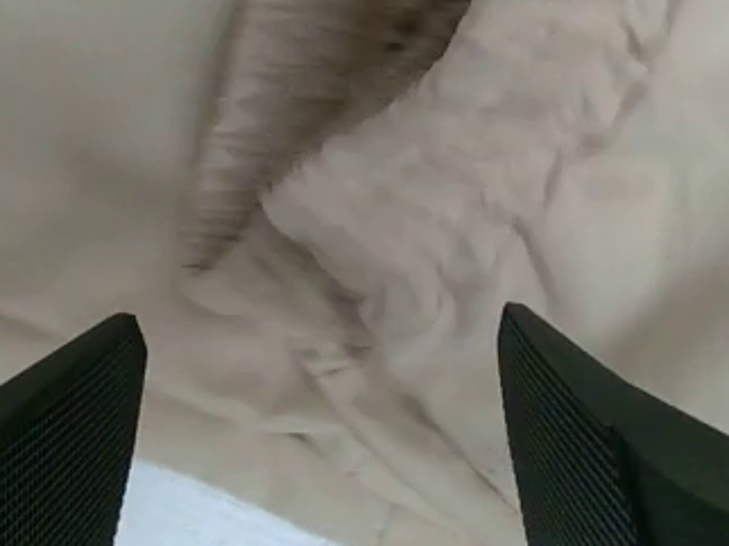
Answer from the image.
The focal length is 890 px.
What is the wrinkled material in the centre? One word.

Fabric

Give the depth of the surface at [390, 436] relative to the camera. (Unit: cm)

Approx. 22.9 centimeters

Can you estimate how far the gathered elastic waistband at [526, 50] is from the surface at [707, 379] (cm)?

Approx. 8.4 centimeters

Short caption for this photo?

Crumpled beige fabric below gripper fingers

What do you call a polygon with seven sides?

A heptagon

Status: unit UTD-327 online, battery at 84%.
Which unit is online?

The unit online is UTD-327.

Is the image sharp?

No, it looks soft and somewhat blurry.

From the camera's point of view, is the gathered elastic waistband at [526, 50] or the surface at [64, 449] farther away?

The gathered elastic waistband at [526, 50]

